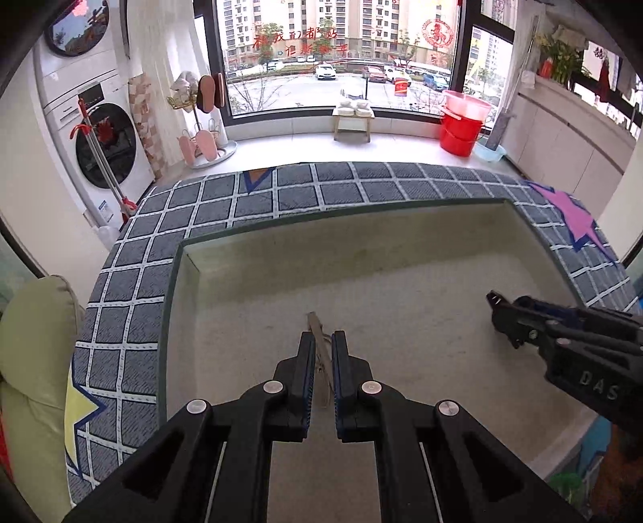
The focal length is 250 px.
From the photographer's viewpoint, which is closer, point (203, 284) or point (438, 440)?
point (438, 440)

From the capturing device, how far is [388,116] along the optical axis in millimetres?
1507

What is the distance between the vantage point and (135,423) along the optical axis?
4.15 inches

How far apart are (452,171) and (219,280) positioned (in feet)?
0.961

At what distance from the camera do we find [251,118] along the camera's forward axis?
149.4cm

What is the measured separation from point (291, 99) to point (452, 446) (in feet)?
6.395

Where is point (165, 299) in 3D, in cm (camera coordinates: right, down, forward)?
(-9.4, 1.5, 12.6)

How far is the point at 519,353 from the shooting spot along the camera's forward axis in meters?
0.128

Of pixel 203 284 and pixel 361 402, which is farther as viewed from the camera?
pixel 203 284

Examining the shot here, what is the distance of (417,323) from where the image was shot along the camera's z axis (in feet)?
0.486

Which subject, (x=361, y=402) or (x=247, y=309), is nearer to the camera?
(x=361, y=402)

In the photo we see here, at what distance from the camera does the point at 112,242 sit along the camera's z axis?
0.762 meters

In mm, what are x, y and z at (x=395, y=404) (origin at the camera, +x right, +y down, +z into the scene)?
(21, 39, 64)

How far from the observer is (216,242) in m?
0.158

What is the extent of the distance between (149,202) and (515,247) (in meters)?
0.403

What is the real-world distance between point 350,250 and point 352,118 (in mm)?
1624

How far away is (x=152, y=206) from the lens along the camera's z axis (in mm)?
233
